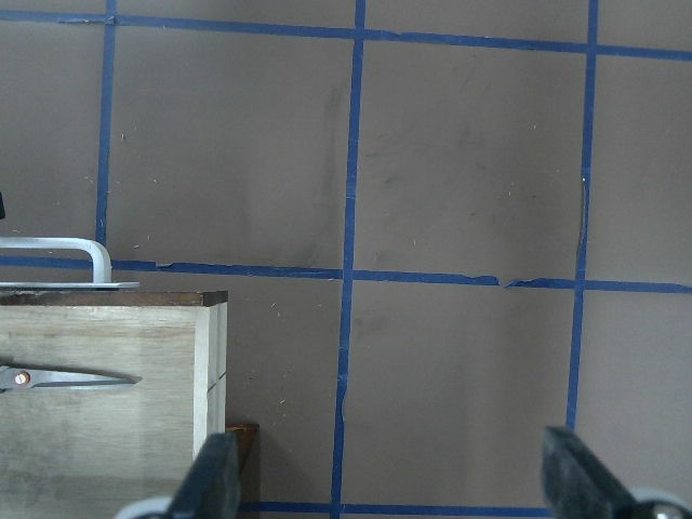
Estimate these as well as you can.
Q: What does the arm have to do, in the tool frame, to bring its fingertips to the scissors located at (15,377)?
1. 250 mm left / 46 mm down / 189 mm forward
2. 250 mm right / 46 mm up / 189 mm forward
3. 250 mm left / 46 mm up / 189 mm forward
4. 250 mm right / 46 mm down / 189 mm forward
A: 1
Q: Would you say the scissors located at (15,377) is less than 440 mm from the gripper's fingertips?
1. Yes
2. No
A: 1
